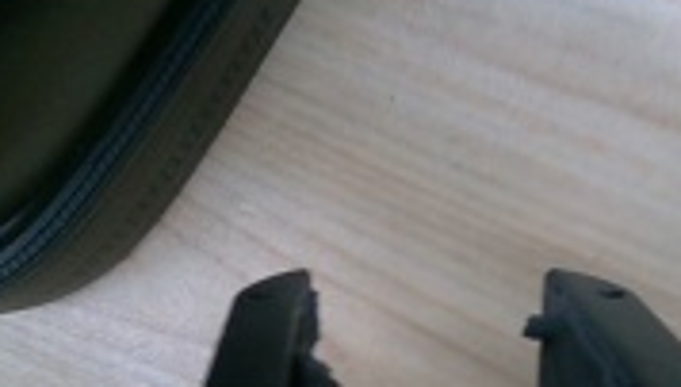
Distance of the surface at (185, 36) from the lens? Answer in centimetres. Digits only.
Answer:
11.4
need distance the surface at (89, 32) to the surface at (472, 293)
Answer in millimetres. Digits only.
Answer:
73
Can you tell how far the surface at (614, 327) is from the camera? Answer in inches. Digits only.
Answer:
3.3
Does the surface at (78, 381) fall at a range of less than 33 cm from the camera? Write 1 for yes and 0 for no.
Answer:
1
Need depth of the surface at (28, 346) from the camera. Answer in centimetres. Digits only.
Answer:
14.7
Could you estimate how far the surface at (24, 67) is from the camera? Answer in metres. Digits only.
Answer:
0.088
